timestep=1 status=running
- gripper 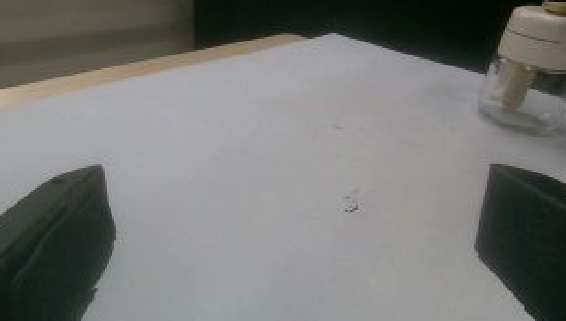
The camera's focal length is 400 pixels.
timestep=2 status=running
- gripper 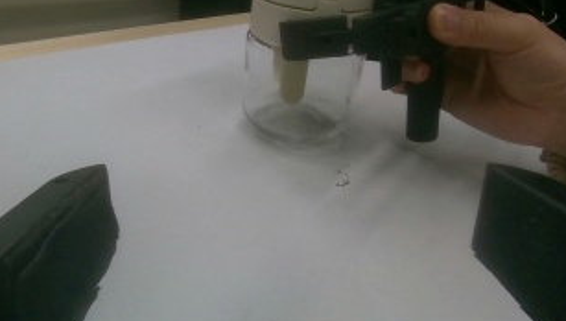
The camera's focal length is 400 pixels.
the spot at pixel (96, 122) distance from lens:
11.0 inches
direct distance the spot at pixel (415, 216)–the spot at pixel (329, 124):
3.4 inches
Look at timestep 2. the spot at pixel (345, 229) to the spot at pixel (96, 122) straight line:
7.4 inches
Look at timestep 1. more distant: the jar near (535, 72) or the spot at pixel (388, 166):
The jar near (535, 72)
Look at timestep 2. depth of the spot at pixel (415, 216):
9.9 inches
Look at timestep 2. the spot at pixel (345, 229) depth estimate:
9.1 inches
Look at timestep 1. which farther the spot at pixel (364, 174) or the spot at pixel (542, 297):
The spot at pixel (364, 174)
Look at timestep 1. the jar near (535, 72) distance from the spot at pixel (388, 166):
7.6 inches
